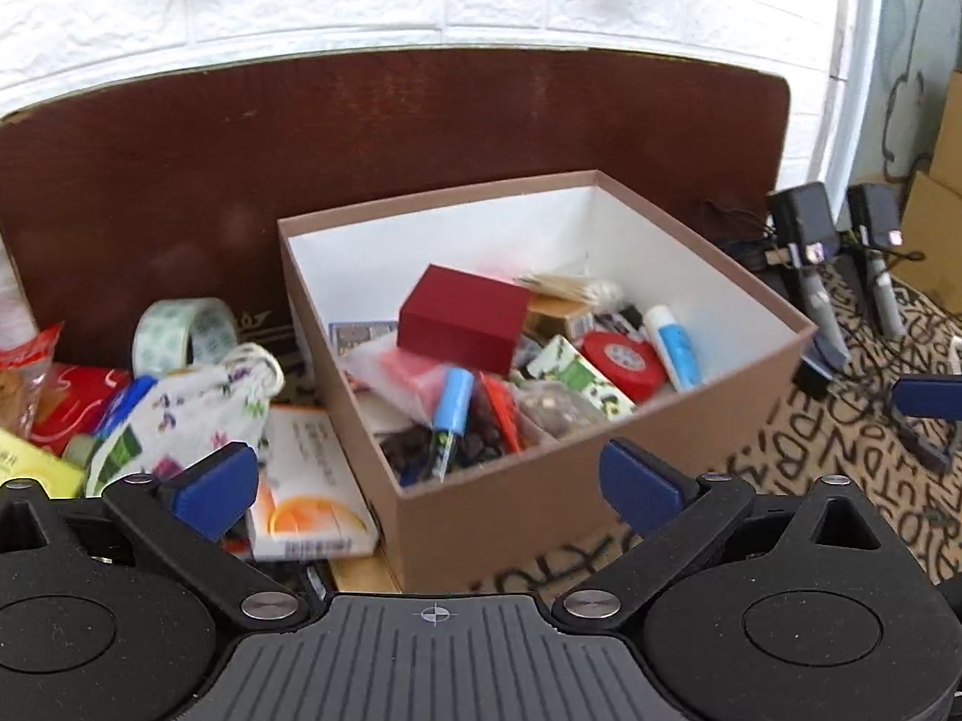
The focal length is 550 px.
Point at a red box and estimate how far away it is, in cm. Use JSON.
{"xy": [461, 320], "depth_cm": 36.5}
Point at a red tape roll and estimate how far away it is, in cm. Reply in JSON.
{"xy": [626, 364], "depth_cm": 41.2}
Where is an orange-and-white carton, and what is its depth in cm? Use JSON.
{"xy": [307, 488], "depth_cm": 28.5}
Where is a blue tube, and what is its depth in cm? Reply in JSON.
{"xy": [453, 404], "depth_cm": 33.0}
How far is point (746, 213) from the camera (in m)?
0.64
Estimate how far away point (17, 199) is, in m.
0.32
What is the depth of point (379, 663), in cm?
5.1
